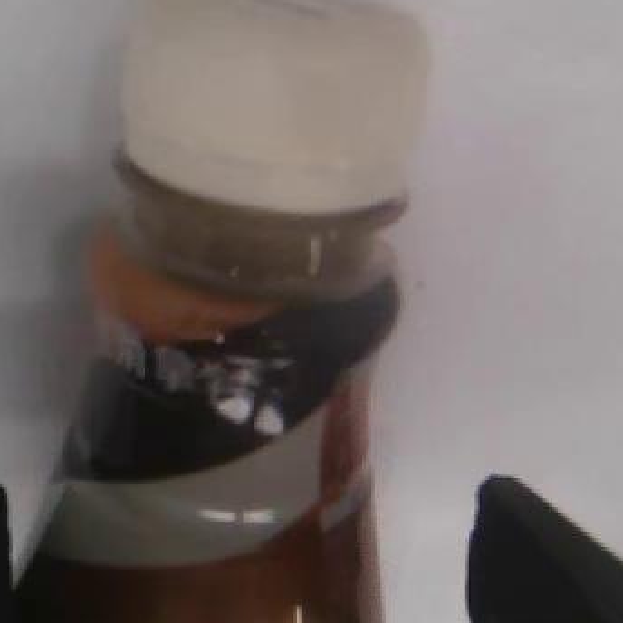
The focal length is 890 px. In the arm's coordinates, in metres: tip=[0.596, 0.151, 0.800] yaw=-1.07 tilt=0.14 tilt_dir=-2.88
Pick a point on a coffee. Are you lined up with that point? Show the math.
Coffee: at (225, 446)
Going straight down, the gripper lands at: (244, 543)
Gap right in the picture ≈ -0.002 m
Gap up in the picture ≈ 0.025 m
Picture right, in the arm's axes = (cos(yaw), sin(yaw)) = (cos(-1.07), sin(-1.07)) = (0.480, -0.877)
Picture up, in the arm's axes = (-sin(yaw), cos(yaw)) = (0.877, 0.480)
Move = gap right × picture right + gap up × picture up = -0.002 × (0.480, -0.877) + 0.025 × (0.877, 0.480) = (0.021, 0.014) m
Target = tip + move = (0.596, 0.151) + (0.021, 0.014) = (0.617, 0.165) m
Distance to move = √(0.021² + 0.014²) = 0.025 m
Lined up (within 0.02 m)? 0.025 ≥ 0.02, so no
